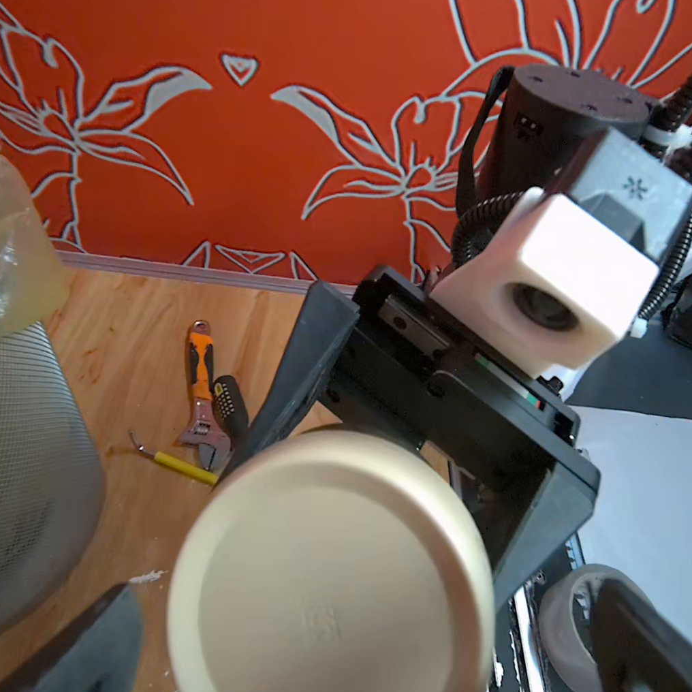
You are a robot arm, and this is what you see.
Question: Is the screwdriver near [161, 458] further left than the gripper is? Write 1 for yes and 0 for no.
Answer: 1

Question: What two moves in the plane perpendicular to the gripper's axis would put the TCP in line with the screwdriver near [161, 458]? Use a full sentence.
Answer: The in-plane displacement from the gripper axis to the screwdriver near [161, 458] amounts to 21.1 centimeters left and 22.9 centimeters down.

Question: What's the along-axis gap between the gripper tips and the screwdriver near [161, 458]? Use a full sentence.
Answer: Projected onto the approach axis, the distance from the fingertips to the screwdriver near [161, 458] comes to 31.8 centimeters.

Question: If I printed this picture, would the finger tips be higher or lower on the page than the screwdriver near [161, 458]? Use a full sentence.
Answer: In the picture, the finger tips appear lower than the screwdriver near [161, 458].

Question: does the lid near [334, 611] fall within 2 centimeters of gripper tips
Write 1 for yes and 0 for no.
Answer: 1

